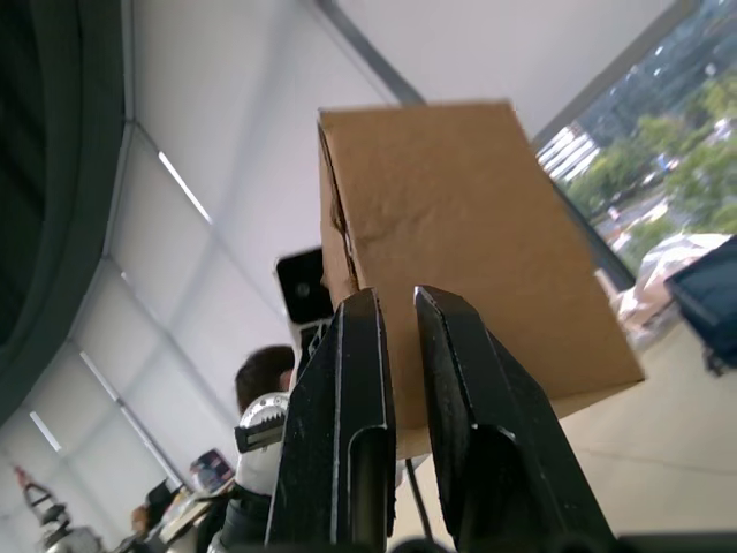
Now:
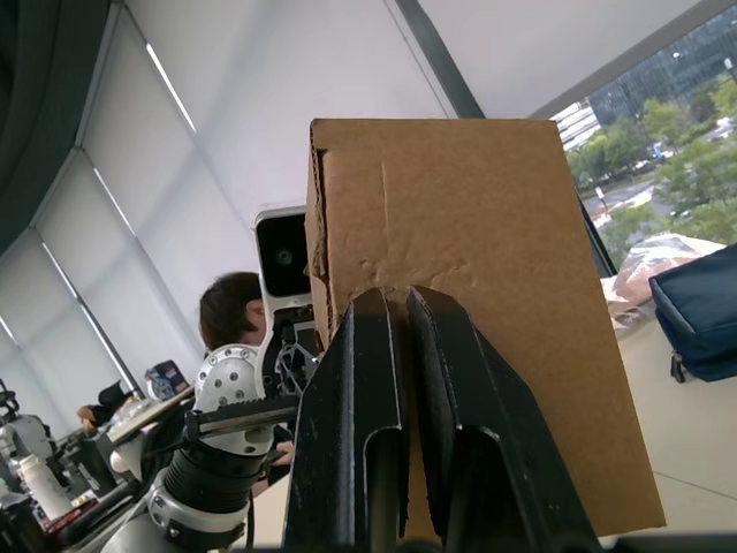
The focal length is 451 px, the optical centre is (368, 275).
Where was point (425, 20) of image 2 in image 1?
[405, 84]
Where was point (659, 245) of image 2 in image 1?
[670, 249]
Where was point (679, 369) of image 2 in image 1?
[712, 364]
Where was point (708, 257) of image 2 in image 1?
[716, 250]
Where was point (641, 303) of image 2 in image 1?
[664, 307]
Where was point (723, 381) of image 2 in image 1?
out of view
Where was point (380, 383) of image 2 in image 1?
on the gripper
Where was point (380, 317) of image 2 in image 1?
on the gripper
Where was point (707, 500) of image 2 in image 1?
out of view
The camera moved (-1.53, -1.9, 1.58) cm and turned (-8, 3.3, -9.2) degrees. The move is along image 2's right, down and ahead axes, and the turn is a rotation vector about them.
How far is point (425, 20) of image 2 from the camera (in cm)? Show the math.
Match in image 1: (405, 84)
Lens distortion: small
Without the rotation = (405, 84) rotated by (8, -3.3, 9.2) degrees = (418, 13)
Disparity in x = 418 - 425 = -7 px, too small to triangulate
Depth ~ 106.4 cm
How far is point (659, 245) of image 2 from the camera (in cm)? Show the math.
Match in image 1: (670, 249)
Lens distortion: small
Without the rotation = (670, 249) rotated by (8, -3.3, 9.2) degrees = (642, 233)
Disparity in x = 642 - 659 = -17 px
Pixels from centre = 642 - 368 = 274 px
Depth = (focal length * move right - pixels from centre * move ahead) / disparity = (451 * (-1.53) - 274 * 1.58) / (-17) = (-690.03 - 432.92) / (-17) = -1122.95 / (-17) = 66.1 cm
